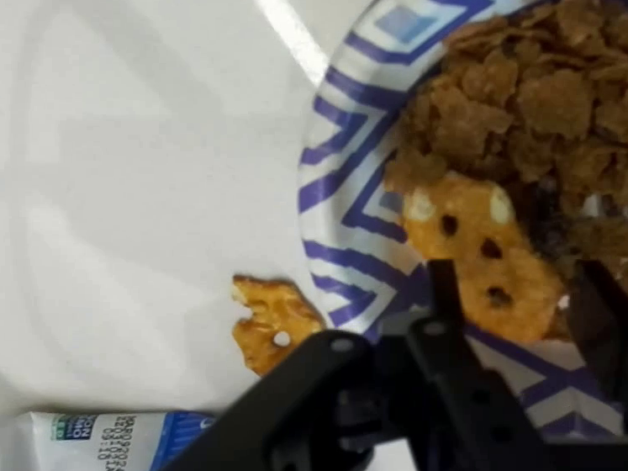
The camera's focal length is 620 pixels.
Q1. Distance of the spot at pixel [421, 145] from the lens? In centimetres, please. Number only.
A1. 16.9

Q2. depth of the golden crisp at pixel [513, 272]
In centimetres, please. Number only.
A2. 15.6

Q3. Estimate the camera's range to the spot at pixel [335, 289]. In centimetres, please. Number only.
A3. 17.0

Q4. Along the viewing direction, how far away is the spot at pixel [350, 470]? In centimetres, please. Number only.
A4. 11.8

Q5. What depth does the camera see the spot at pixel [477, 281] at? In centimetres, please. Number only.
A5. 16.2

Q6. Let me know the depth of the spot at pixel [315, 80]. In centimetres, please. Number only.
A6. 18.7

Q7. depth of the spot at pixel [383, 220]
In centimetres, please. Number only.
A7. 17.6

